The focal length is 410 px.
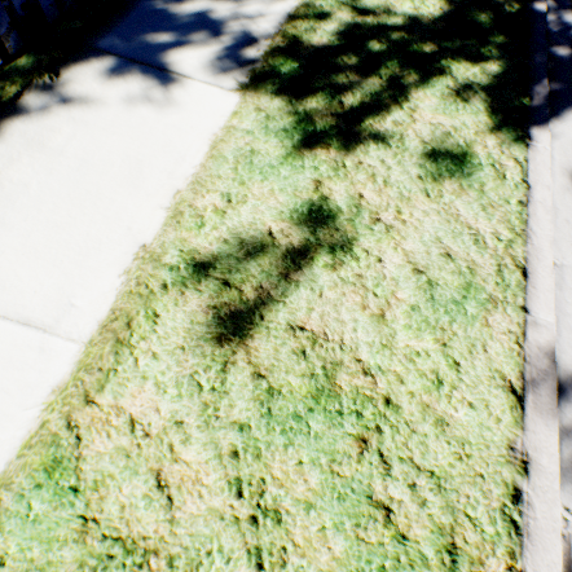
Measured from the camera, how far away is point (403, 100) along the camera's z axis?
2710 millimetres

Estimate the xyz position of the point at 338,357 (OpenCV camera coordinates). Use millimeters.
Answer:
(249, 318, 1929)

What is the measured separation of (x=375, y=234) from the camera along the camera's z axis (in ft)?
7.29

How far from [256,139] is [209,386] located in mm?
1461

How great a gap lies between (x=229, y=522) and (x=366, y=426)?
63 centimetres

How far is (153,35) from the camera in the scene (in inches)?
112

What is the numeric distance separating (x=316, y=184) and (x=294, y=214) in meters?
0.25

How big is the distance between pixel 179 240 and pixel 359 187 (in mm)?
1047

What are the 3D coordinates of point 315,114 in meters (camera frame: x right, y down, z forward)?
(0.20, -1.13, 2.59)

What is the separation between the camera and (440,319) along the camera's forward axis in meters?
2.03

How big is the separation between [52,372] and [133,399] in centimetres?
36

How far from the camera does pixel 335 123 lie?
2571 mm

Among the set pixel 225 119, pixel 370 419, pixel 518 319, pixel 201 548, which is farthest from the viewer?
pixel 225 119

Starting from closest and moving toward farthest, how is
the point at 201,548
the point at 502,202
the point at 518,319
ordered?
the point at 201,548 → the point at 518,319 → the point at 502,202

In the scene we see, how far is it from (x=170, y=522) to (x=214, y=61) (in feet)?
8.68

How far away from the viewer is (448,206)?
2.33m

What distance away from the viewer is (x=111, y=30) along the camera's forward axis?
2839 mm

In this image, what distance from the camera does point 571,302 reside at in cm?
224

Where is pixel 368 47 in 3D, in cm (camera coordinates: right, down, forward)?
(63, -184, 295)

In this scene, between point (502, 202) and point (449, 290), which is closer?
point (449, 290)

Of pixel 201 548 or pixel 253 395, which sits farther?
pixel 253 395

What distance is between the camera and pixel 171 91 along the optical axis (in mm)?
2617

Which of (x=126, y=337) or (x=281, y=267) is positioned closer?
(x=126, y=337)
